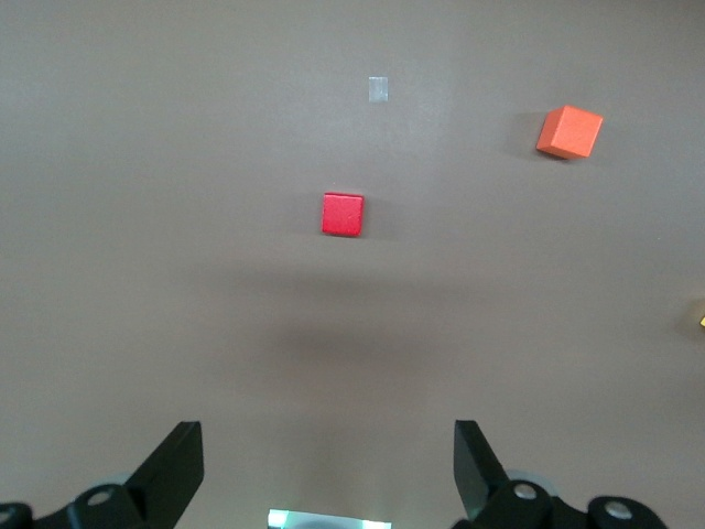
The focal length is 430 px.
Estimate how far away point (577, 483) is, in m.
0.65
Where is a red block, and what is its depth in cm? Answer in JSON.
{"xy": [342, 219], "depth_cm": 53.6}
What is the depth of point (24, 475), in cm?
67.3
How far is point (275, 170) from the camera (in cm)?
56.1
